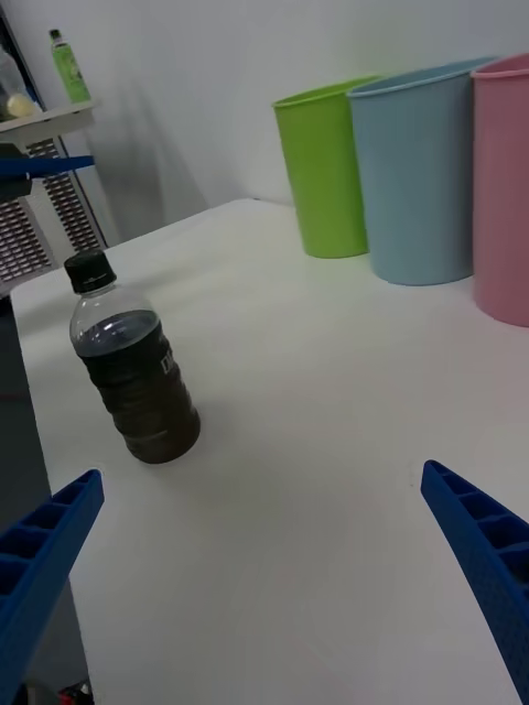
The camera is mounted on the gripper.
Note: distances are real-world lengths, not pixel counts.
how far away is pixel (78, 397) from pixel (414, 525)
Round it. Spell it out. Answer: fifteen inches
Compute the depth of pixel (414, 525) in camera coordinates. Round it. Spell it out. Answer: eleven inches
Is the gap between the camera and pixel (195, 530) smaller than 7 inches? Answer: no
